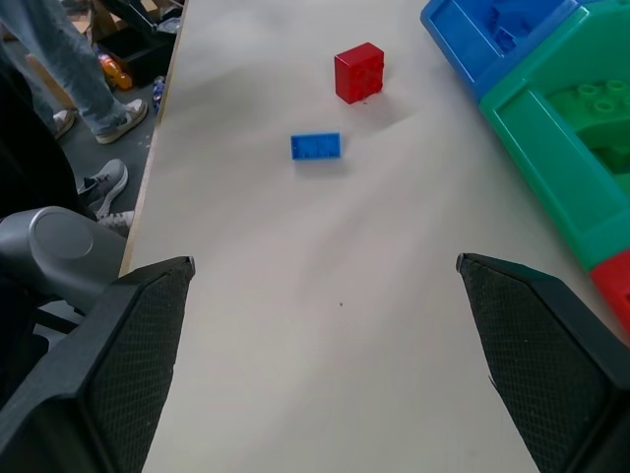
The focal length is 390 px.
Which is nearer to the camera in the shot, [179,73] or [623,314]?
[623,314]

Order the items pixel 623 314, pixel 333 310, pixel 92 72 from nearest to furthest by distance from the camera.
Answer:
pixel 623 314 < pixel 333 310 < pixel 92 72

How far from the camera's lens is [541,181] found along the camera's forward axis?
0.622 ft

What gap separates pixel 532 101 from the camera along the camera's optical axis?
8.10 inches

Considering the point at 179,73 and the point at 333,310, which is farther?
the point at 179,73

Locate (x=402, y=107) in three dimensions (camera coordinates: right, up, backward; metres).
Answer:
(0.070, 0.096, -0.291)

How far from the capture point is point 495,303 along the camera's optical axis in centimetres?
8.5

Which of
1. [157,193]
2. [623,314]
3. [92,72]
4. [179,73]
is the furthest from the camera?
[92,72]

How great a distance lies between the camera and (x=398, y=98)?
0.977ft

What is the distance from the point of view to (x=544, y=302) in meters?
0.07

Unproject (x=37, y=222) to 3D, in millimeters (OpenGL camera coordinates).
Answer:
(-252, 12, -358)

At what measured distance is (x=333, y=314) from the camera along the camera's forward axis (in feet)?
0.65

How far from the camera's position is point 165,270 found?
8.4cm

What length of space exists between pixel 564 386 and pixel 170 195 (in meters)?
0.23

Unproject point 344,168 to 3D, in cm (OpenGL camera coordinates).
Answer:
(2.3, 4.4, -25.7)

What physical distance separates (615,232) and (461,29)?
0.18 m

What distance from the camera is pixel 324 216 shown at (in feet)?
0.77

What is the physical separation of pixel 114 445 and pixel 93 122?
5.078 ft

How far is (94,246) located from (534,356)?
42.4 cm

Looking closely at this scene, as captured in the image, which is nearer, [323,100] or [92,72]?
[323,100]

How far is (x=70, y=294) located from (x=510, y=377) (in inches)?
16.39

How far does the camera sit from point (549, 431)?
0.07 m
